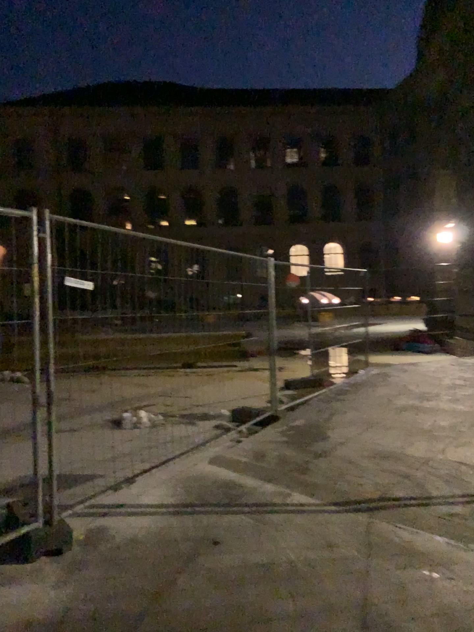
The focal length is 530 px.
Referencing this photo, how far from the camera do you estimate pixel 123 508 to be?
359cm

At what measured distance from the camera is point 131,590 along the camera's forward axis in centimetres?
262

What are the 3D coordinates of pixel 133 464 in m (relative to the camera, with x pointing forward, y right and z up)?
(3.81, -0.74, -1.12)

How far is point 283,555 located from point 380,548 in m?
0.56

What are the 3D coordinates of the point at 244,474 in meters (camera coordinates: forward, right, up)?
(4.30, 0.07, -1.35)

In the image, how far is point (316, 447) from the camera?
4883 millimetres

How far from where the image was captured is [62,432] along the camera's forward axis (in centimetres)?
316

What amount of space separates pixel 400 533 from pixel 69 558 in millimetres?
1946

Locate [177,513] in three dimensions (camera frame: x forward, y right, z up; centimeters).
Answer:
(354, -39, -138)

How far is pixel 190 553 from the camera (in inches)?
118

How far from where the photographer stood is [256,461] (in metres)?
4.57

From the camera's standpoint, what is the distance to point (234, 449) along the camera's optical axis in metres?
4.83

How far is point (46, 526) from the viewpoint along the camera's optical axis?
2994 mm

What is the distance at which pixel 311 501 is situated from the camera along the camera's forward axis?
374 cm
